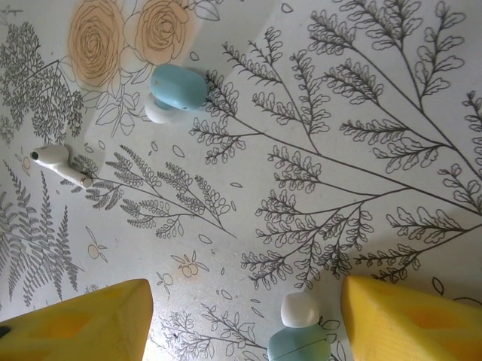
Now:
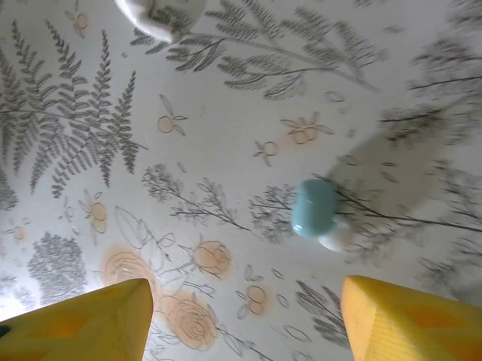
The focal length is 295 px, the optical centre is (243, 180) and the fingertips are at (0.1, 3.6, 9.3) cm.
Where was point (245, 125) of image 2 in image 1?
[147, 257]
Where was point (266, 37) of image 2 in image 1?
[149, 185]
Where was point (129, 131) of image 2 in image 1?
[69, 255]
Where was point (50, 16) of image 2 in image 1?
[6, 157]
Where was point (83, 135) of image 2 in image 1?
[39, 255]
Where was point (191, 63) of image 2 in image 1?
[102, 202]
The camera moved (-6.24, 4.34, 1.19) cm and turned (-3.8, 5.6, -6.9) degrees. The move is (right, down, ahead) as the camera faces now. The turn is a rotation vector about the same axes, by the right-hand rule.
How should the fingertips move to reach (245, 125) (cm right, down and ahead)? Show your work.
Match in image 1: (147, 257)
Lens distortion: small
Without the rotation = (147, 257) rotated by (3.8, -5.6, 6.9) degrees = (108, 225)
Disparity in x = 108 - 245 = -137 px
Pixels from centre = 108 - 243 = -135 px
Depth = (focal length * move right - pixels from centre * move ahead) / disparity = (295 * (-6.24) - (-135) * 1.19) / (-137) = (-1840.8 - (-160.65)) / (-137) = -1680.15 / (-137) = 12.3 cm
Right of the camera = (x - centre x) * depth / focal length = (245 - 243) * 12.3 / 295 = 0.1 cm
Down from the camera = (y - centre y) * depth / focal length = (125 - 180) * 12.3 / 295 = -2.3 cm
From the fingertips = (right, down, depth) - fingertips = (0.1, -2.3, 12.3) - (0.1, 3.6, 9.3) = (0.0, -5.9, 3.0) cm
If I closed now, would that point be between the fingertips? no
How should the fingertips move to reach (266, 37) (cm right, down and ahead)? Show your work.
Match in image 1: (149, 185)
Lens distortion: small
Without the rotation = (149, 185) rotated by (3.8, -5.6, 6.9) degrees = (117, 152)
Disparity in x = 117 - 266 = -149 px
Pixels from centre = 117 - 243 = -126 px
Depth = (focal length * move right - pixels from centre * move ahead) / disparity = (295 * (-6.24) - (-126) * 1.19) / (-149) = (-1840.8 - (-149.94)) / (-149) = -1690.86 / (-149) = 11.3 cm
Right of the camera = (x - centre x) * depth / focal length = (266 - 243) * 11.3 / 295 = 0.9 cm
Down from the camera = (y - centre y) * depth / focal length = (37 - 180) * 11.3 / 295 = -5.5 cm
From the fingertips = (right, down, depth) - fingertips = (0.9, -5.5, 11.3) - (0.1, 3.6, 9.3) = (0.8, -9.1, 2.0) cm
If I closed now, would that point be between the fingertips? no
